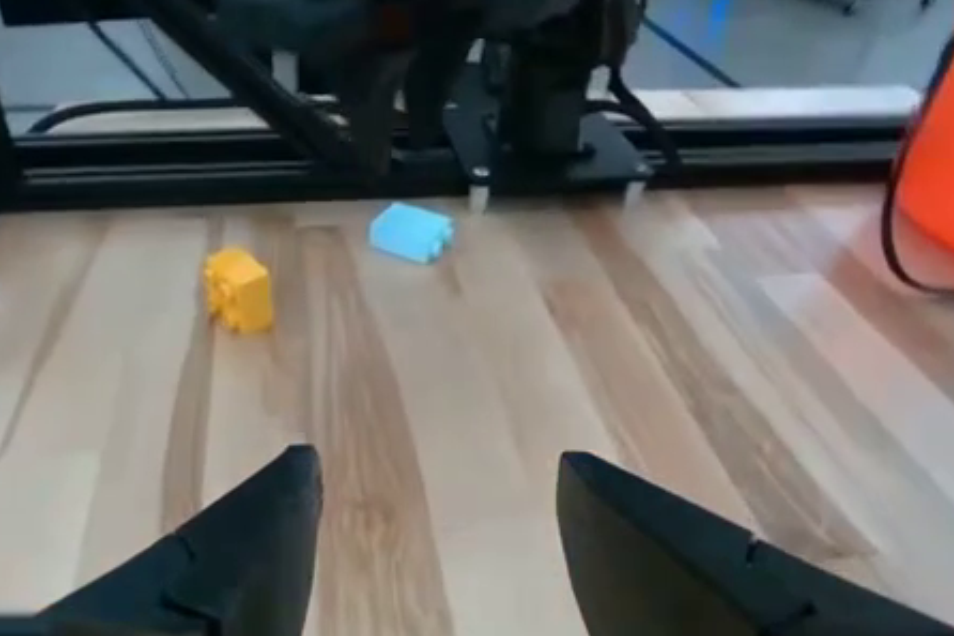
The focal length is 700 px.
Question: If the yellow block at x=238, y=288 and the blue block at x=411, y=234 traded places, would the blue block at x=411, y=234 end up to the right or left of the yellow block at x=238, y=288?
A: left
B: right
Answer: A

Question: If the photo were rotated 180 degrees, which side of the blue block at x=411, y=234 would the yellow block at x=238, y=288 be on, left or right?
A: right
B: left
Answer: A

